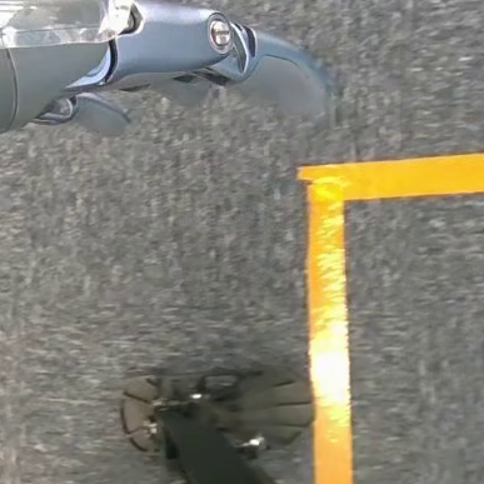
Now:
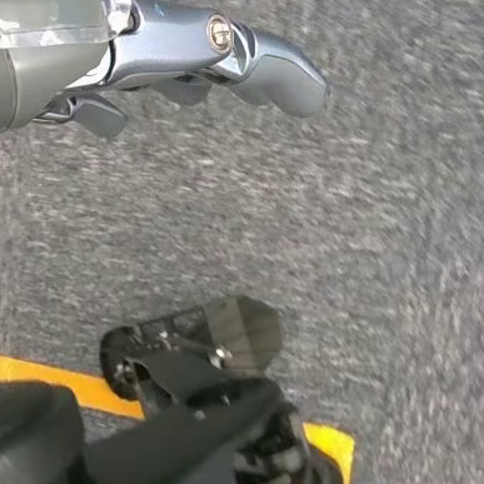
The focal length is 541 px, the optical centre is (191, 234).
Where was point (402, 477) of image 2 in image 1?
out of view
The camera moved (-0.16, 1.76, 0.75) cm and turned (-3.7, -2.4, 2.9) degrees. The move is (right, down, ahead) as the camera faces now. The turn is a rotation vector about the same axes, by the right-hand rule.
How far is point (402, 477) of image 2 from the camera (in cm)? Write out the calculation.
Same point in image 1: out of view, so can't triangulate
Estimated depth ≈ 40.8 cm
